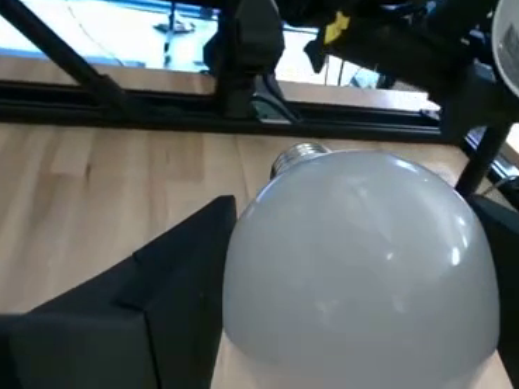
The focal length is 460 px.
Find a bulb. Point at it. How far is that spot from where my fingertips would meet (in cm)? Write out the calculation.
Where the fingertips would meet: pixel (353, 217), depth ≈ 10.9 cm
Bulb: pixel (362, 288), depth ≈ 8.1 cm
Ahead = object depth - fingertip depth = 8.1 - 10.9 = -2.8 cm
Right of the fingertips ≈ -0.1 cm
Down from the fingertips ≈ 0.8 cm
Distance = √(ahead² + right² + down²) = √((-2.8)² + (-0.1)² + 0.8²) = 2.9 cm
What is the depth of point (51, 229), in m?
0.408
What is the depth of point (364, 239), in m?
0.084
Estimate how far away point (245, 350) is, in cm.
8.7
